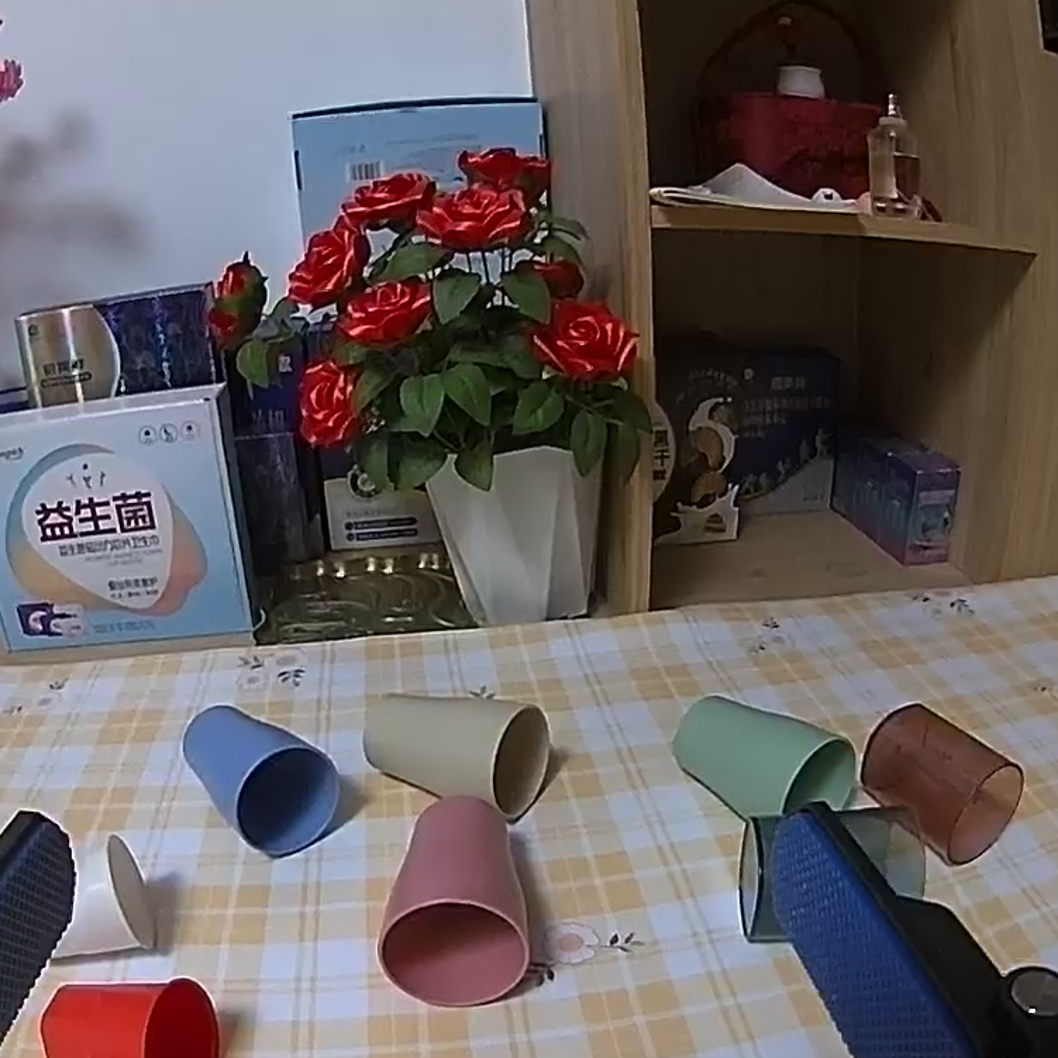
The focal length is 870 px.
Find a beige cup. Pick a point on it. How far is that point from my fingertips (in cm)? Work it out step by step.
Where the fingertips would meet: pixel (415, 790), depth ≈ 13.1 cm
Beige cup: pixel (441, 744), depth ≈ 51.6 cm
Forward = object depth - fingertip depth = 51.6 - 13.1 = 38.5 cm
Right of the fingertips ≈ 1.5 cm
Down from the fingertips ≈ 7.4 cm
Straight-line distance = √(forward² + right² + down²) = √(38.5² + 1.5² + 7.4²) = 39.2 cm
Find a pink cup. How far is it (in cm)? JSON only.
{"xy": [458, 929], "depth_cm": 41.9}
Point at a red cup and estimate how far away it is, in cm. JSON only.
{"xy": [144, 1043], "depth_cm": 30.8}
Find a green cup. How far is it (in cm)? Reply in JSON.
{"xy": [762, 762], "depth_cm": 46.3}
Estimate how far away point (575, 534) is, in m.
0.746
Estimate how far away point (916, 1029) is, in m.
0.070
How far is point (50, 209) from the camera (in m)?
0.934
